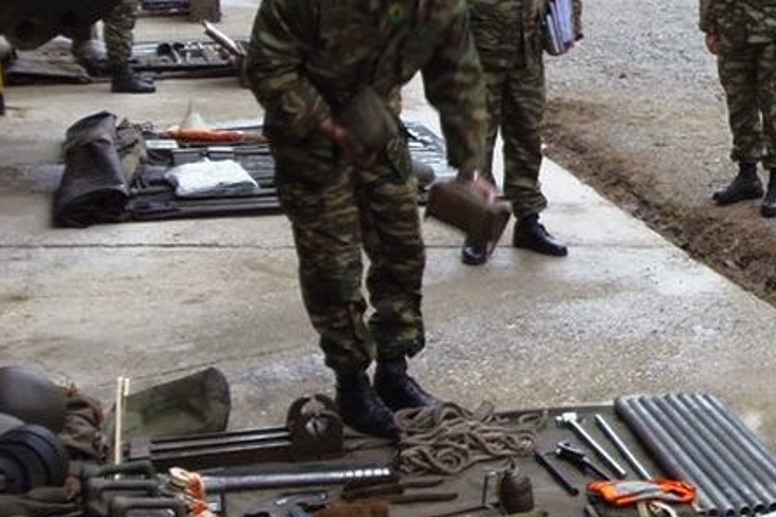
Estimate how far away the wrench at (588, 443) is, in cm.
456.8
